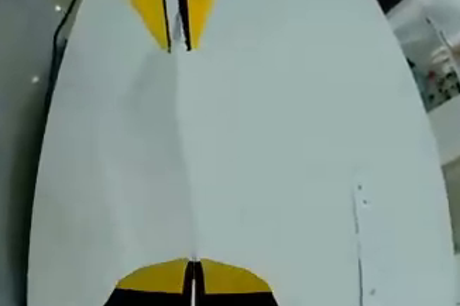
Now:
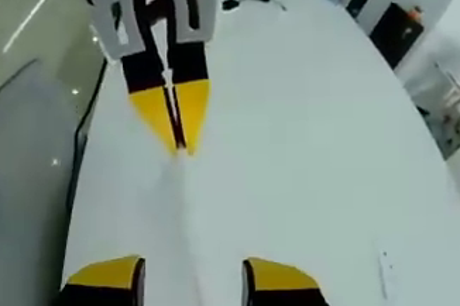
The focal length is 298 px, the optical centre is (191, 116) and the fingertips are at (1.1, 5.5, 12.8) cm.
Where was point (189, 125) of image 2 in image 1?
[194, 15]
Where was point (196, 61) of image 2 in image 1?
out of view
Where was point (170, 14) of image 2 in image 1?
out of view
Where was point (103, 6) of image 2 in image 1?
out of view
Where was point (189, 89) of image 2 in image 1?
out of view
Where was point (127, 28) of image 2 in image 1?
out of view
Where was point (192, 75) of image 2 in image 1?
out of view
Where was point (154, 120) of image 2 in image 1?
[147, 15]
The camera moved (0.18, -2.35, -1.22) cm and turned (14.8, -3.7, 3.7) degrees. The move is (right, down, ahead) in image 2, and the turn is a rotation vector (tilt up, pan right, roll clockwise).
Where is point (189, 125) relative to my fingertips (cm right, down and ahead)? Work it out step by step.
In image 1: (194, 15)
Lens distortion: too large to triangulate
Depth by eye ≈ 18.1 cm
Right of the camera = (x − centre x) × depth / focal length = (189 − 191) × 18.1 / 298 = -0.1 cm
Down from the camera = (y − centre y) × depth / focal length = (125 − 116) × 18.1 / 298 = 0.5 cm
From the fingertips = (right, down, depth) − fingertips = (-0.1, 0.5, 18.1) − (1.1, 5.5, 12.8) = (-1.2, -5.0, 5.3) cm
Is that point where the fingertips would close? no
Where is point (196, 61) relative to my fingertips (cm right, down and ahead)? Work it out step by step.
In image 1: out of view, so can't triangulate
Depth by eye ≈ 17.4 cm
Right of the camera = (x − centre x) × depth / focal length = (196 − 191) × 17.4 / 298 = 0.3 cm
Down from the camera = (y − centre y) × depth / focal length = (61 − 116) × 17.4 / 298 = -3.2 cm
From the fingertips = (right, down, depth) − fingertips = (0.3, -3.2, 17.4) − (1.1, 5.5, 12.8) = (-0.8, -8.7, 4.6) cm
Is that point where the fingertips would close? no
